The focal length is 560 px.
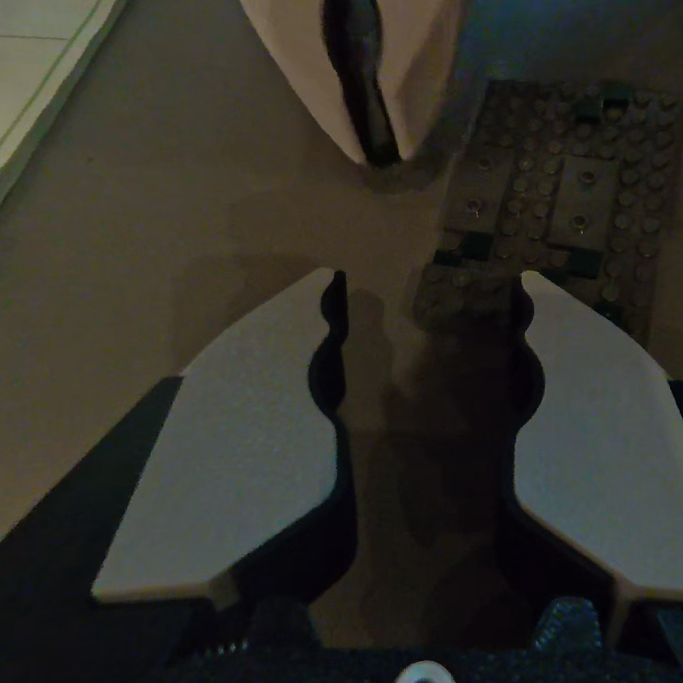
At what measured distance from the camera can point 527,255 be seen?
15.9 cm

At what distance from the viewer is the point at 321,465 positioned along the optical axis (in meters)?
0.079

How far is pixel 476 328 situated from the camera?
15.9 centimetres

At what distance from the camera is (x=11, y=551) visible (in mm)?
73

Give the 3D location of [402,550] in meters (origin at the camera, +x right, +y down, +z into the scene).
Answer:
(0.018, 0.053, 0.145)

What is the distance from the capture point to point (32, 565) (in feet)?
0.234

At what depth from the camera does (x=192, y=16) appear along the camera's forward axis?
24.7 cm

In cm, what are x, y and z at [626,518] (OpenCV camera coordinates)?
(3.6, 2.2, 6.6)

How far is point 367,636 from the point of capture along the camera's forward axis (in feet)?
0.461

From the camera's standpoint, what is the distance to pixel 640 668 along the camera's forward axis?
0.161 ft

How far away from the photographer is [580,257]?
15.2 cm
